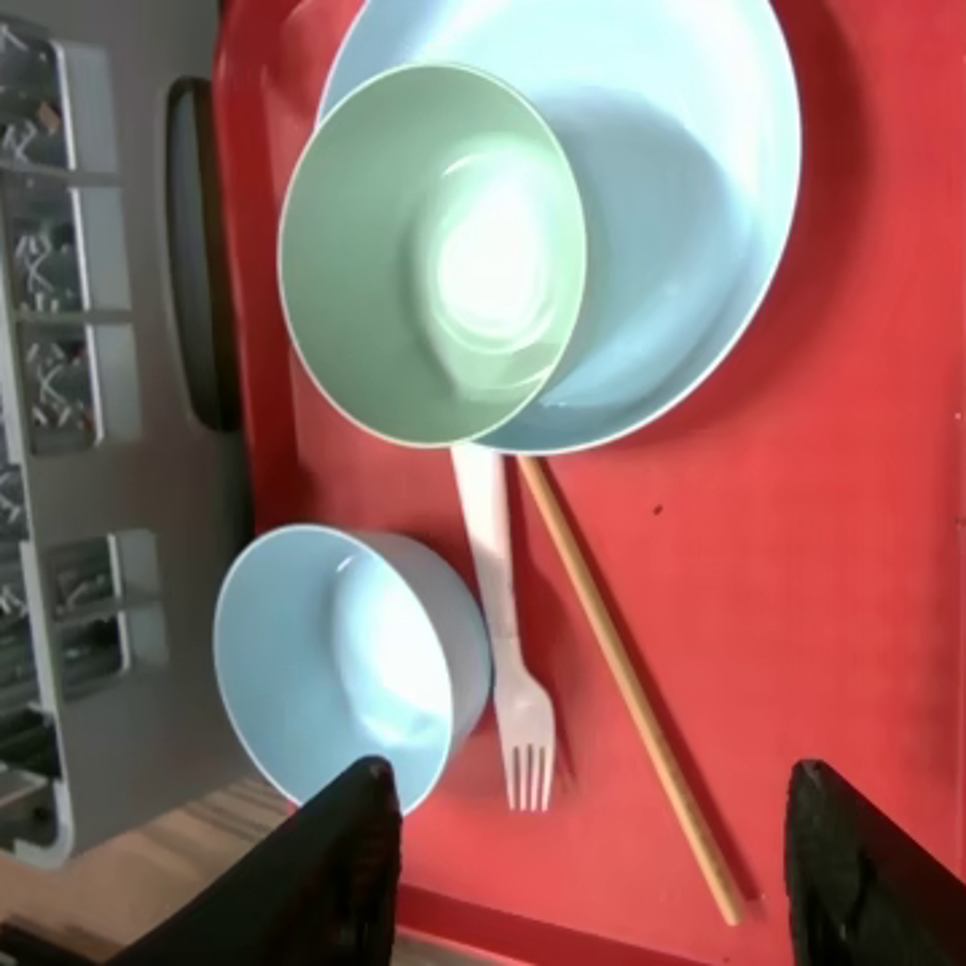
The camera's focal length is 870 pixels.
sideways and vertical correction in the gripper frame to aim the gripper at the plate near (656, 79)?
2.0 cm right, 7.3 cm up
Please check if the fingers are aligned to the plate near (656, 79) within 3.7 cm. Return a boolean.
false
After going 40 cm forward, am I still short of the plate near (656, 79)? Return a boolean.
false
